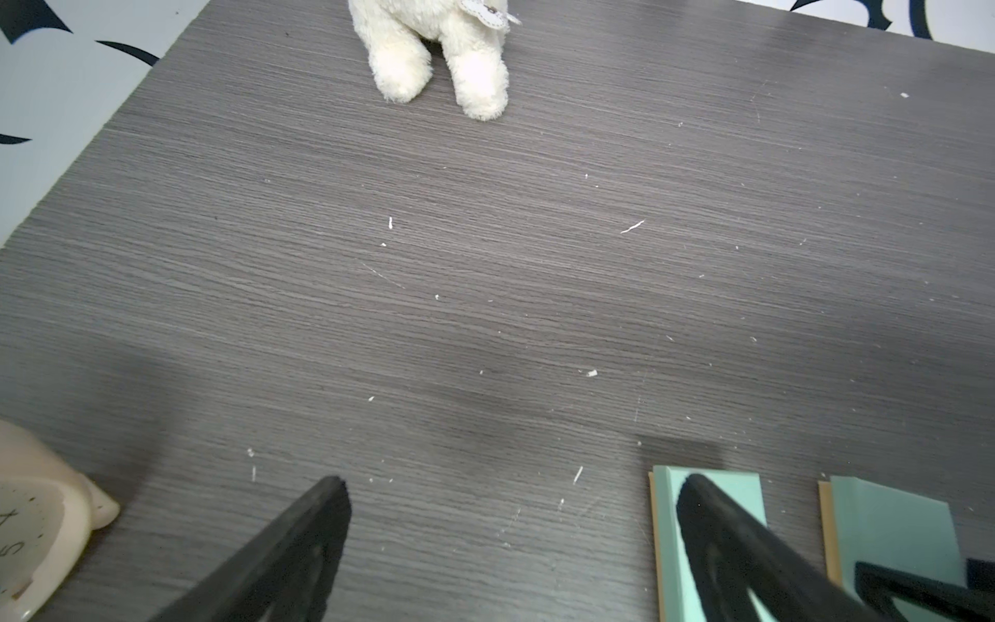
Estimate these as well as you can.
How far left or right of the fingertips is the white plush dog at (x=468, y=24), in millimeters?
29mm to the left.
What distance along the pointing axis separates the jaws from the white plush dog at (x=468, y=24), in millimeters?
Approx. 257mm.
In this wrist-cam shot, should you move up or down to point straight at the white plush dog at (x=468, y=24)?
Up.
